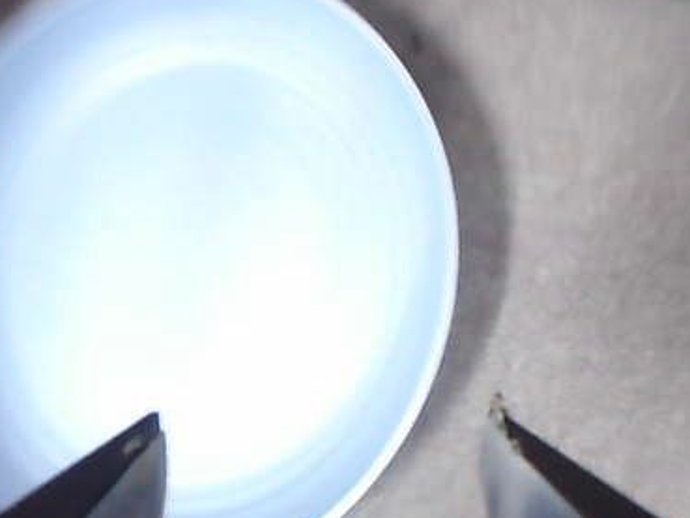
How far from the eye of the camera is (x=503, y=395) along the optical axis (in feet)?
0.82

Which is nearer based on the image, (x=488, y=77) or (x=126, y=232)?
(x=488, y=77)

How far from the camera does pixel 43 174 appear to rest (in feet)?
1.03

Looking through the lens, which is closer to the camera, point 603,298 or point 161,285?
point 603,298

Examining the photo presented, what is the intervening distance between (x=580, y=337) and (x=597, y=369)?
0.40 inches

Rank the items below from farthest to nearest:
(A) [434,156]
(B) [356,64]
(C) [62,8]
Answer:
1. (C) [62,8]
2. (B) [356,64]
3. (A) [434,156]

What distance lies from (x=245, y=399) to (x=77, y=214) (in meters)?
0.10

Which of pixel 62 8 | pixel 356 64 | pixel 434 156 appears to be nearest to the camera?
pixel 434 156

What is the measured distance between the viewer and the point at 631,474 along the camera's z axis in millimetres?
237

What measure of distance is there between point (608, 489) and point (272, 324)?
182mm

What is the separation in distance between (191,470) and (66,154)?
12.6 centimetres

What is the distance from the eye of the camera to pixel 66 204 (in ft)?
1.02

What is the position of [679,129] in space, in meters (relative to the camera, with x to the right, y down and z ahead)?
(0.096, -0.037, 0.245)

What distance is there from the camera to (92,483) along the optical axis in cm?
10.2

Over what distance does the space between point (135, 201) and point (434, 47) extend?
0.12 meters

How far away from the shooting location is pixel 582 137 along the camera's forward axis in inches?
9.98

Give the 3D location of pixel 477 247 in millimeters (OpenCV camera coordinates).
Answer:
(41, -3, 260)

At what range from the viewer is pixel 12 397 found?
30.6 centimetres

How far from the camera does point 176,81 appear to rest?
301 millimetres

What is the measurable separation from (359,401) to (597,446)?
7.1cm

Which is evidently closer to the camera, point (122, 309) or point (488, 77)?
point (488, 77)

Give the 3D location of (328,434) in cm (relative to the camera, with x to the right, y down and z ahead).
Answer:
(-0.5, 5.6, 26.5)

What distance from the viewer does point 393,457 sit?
0.852 ft
